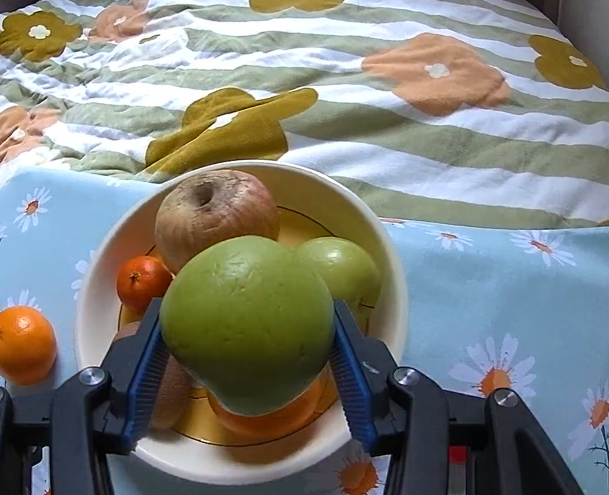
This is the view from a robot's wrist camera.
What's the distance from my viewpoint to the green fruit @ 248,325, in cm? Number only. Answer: 8.4
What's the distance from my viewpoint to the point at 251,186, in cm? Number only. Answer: 18.9
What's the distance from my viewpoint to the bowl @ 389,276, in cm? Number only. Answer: 18.9
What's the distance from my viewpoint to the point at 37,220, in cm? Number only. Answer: 27.6
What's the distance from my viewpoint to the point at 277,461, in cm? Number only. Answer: 15.2
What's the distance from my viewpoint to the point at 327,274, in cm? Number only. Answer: 17.1
